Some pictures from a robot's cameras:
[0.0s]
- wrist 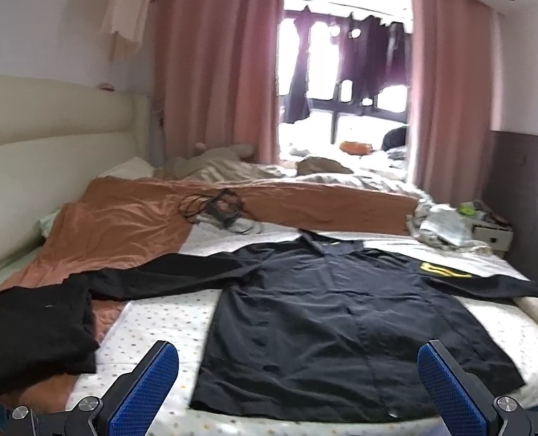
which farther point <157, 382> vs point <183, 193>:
point <183, 193>
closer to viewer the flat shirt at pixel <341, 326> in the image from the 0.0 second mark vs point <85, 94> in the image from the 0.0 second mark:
flat shirt at pixel <341, 326> in the image from the 0.0 second mark
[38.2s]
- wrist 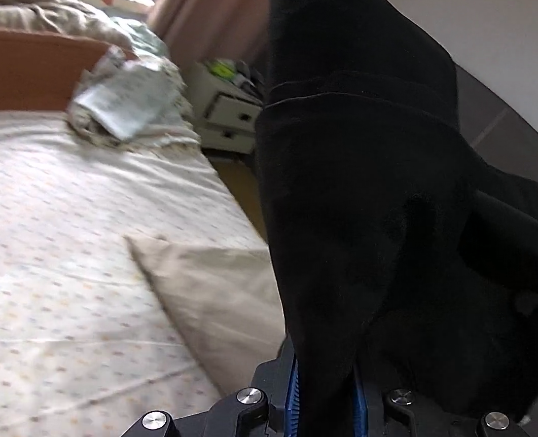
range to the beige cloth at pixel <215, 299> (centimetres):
43
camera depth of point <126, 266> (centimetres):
43
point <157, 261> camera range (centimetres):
44
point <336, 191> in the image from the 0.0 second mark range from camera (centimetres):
118
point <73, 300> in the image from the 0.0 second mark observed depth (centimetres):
45
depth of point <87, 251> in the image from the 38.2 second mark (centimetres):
41
